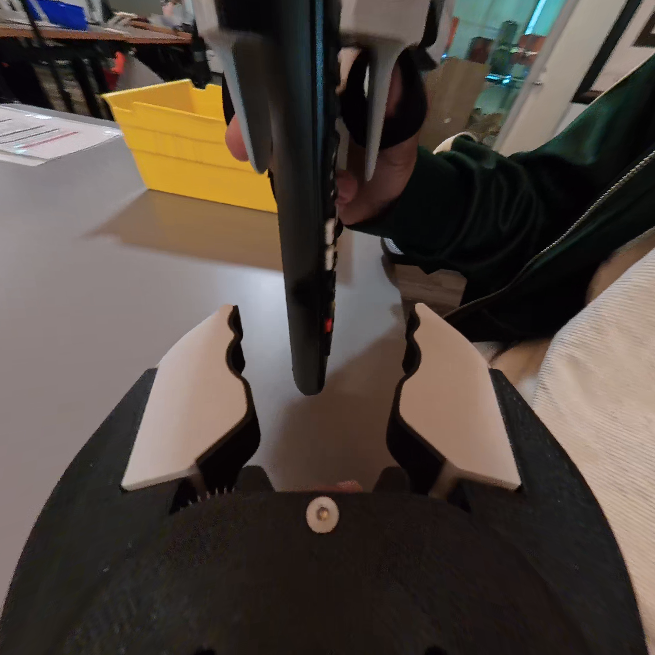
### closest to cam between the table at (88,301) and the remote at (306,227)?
The remote is nearer the lens.

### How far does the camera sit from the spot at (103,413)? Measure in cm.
It's roughly 17.3 centimetres from the lens.

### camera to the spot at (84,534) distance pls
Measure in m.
Estimated at 0.051 metres.

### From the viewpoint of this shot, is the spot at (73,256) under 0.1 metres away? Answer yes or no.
No.

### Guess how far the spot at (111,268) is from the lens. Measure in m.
Roughly 0.265 metres.

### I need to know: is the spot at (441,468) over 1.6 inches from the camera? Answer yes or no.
Yes.

